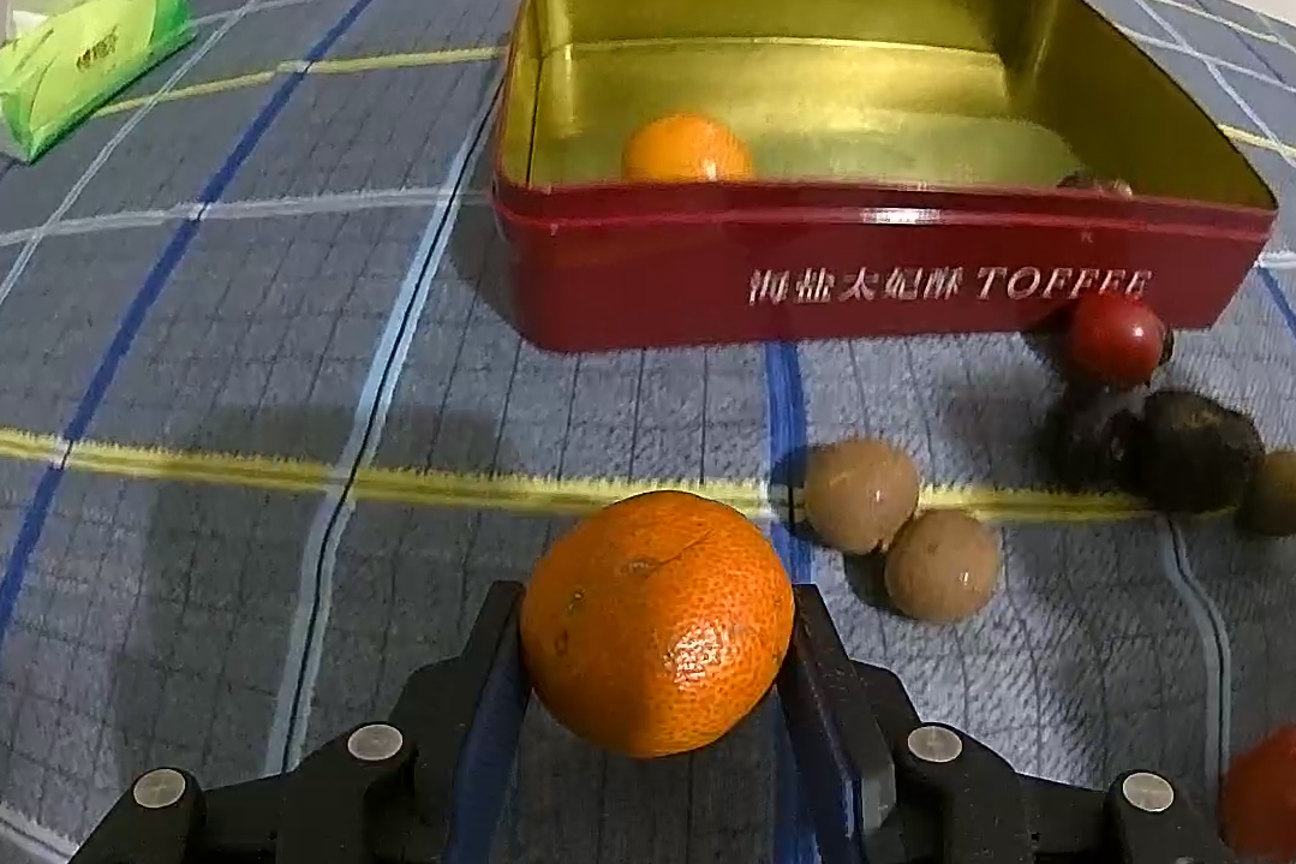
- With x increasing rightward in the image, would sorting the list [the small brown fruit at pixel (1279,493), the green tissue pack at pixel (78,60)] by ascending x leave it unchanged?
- no
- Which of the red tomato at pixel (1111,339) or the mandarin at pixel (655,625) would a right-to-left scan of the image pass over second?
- the mandarin
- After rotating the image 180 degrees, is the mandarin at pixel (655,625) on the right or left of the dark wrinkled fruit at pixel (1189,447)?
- right
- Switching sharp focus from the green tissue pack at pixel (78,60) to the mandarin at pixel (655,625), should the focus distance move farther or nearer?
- nearer
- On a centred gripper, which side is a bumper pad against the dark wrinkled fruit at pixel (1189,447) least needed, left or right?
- left
